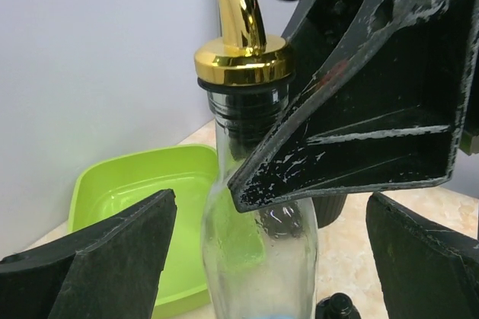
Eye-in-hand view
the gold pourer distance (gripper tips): 0.070 m
